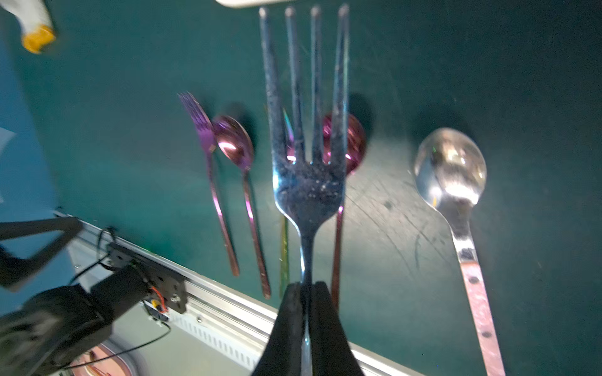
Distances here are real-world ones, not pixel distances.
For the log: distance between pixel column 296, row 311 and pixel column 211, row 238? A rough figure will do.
It comes to 9 in.
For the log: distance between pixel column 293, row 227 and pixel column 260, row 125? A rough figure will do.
It comes to 4 in.
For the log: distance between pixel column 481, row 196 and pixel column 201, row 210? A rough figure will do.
It comes to 11 in.
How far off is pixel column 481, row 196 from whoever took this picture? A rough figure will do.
Pixel column 481, row 196 sits about 6 in away.
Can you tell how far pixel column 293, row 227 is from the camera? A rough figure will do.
I'd say 9 in.
